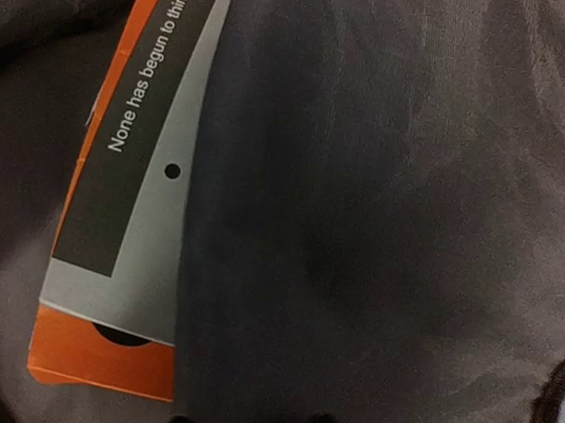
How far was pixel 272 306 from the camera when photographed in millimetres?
116

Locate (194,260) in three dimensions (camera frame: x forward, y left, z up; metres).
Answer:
(0.111, 0.024, -0.013)

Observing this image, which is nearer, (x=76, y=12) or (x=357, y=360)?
(x=357, y=360)

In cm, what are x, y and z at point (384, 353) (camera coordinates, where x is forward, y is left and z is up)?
(13.2, -3.5, -4.7)

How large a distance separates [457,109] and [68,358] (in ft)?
0.569

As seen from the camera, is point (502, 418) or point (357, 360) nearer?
point (357, 360)

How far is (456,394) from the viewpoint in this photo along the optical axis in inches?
5.66

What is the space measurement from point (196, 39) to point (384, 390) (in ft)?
0.435

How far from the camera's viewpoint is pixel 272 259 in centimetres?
12.1

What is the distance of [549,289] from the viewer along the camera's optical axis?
152 mm

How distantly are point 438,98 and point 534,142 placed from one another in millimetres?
50

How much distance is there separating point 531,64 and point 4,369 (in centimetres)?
26.9

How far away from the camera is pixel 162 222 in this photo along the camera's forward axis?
0.378ft

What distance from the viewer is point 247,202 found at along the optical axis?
0.120 meters

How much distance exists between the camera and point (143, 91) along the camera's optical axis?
0.120 m

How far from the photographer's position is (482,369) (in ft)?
0.483
